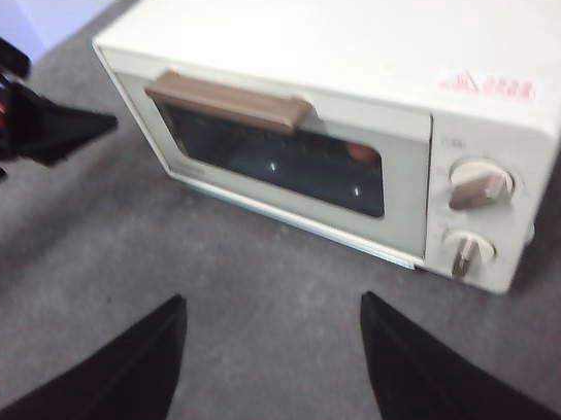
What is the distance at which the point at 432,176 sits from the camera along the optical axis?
0.995ft

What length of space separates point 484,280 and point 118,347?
333mm

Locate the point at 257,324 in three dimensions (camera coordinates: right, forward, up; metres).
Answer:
(-0.021, 0.420, -0.103)

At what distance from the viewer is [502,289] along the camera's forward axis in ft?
1.188

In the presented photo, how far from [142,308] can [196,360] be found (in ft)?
0.273

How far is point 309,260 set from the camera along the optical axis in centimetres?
45.1

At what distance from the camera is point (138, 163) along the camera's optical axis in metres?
0.589

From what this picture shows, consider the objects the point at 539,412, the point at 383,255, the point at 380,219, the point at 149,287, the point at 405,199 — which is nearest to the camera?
the point at 539,412

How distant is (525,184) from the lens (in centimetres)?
26.9

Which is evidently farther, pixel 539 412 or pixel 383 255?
pixel 383 255

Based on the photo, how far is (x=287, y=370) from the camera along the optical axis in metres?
0.390

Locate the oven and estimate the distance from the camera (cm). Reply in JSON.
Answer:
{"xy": [367, 23], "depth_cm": 32.4}

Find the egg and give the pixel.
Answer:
(361,153)

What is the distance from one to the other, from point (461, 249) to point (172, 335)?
0.268 m

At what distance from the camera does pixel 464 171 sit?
0.928ft

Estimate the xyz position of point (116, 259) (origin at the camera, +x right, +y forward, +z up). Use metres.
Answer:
(-0.176, 0.498, -0.054)

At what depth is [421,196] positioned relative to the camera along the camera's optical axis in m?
0.329

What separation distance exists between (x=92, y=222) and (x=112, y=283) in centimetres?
9.7

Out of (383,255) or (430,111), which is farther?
(383,255)
